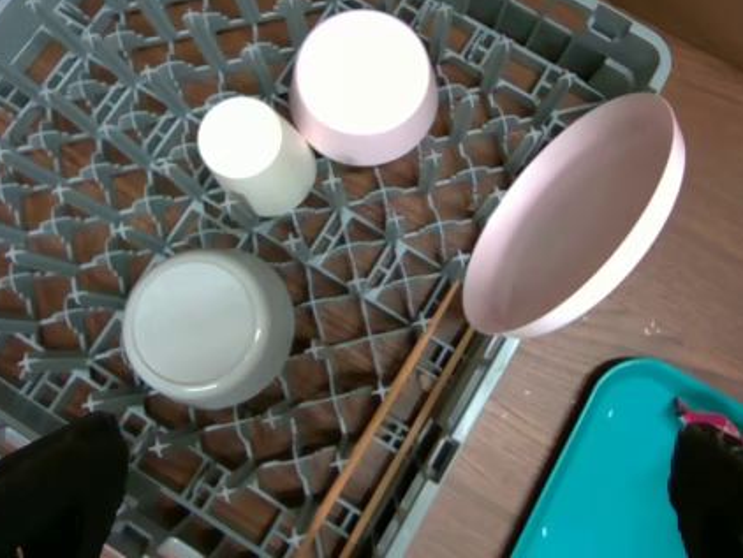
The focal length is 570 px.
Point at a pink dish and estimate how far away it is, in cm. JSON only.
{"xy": [569, 233], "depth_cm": 38.7}
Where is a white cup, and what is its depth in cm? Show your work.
Position in the image: (210, 308)
Edge pixels: (122, 329), (293, 329)
Size in pixels = 293 - 122 = 171 px
Physical size: about 11.2 cm
Distance = focal length * physical size / size in pixels = 570 * 11.2 / 171 = 37.3 cm
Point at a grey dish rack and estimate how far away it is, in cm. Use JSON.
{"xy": [25, 185], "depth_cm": 48.1}
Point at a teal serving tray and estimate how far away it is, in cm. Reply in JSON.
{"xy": [601, 514], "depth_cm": 45.2}
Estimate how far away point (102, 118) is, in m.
0.491
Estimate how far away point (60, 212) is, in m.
0.462
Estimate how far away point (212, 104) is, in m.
0.495
